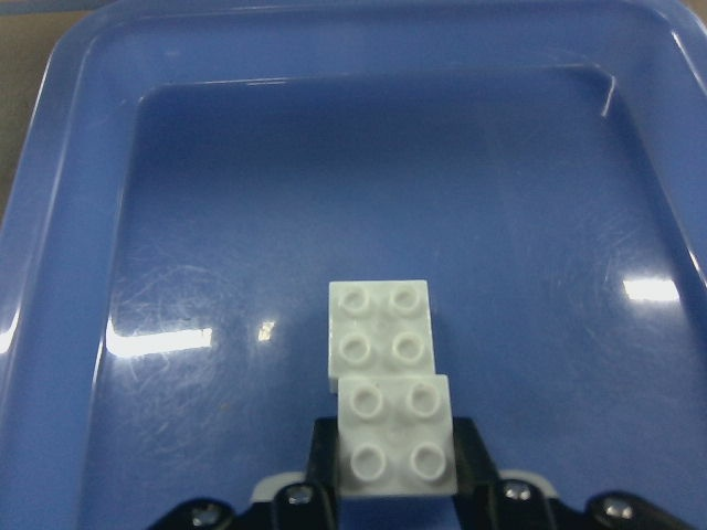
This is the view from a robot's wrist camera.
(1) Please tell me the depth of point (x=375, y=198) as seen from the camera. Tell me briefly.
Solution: Depth: 20.6 centimetres.
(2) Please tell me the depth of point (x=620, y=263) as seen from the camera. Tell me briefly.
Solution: Depth: 19.3 centimetres.
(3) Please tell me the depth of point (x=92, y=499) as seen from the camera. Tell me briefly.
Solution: Depth: 15.4 centimetres.
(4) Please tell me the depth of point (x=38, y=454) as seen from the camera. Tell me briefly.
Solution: Depth: 15.0 centimetres.
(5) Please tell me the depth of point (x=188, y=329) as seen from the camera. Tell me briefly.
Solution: Depth: 17.9 centimetres.
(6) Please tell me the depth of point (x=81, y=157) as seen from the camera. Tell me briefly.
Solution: Depth: 19.3 centimetres.
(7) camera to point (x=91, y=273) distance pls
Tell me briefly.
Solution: Close to 18.5 centimetres.
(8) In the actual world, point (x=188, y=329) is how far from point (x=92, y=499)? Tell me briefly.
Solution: Around 5.8 centimetres, point to point.
